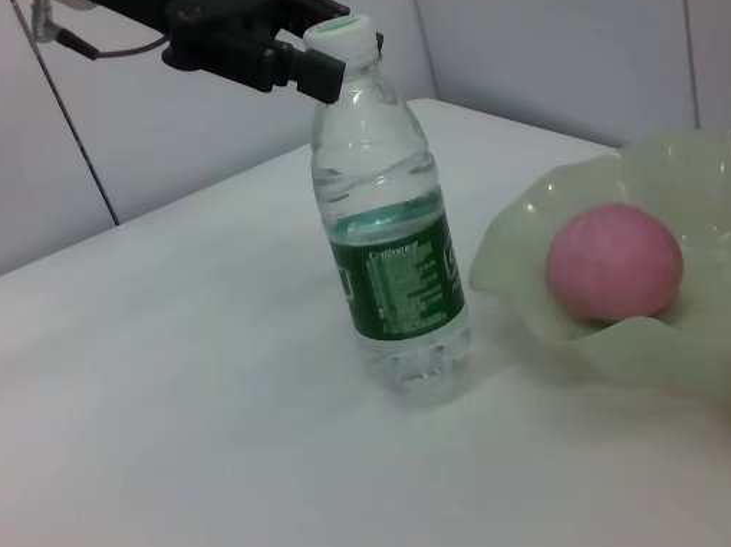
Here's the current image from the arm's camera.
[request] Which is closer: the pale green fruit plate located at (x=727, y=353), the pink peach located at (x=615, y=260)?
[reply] The pale green fruit plate
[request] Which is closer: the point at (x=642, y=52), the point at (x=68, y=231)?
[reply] The point at (x=642, y=52)
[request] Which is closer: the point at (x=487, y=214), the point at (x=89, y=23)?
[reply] The point at (x=487, y=214)
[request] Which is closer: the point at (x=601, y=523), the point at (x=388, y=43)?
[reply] The point at (x=601, y=523)
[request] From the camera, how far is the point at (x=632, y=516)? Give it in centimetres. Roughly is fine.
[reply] 35 centimeters
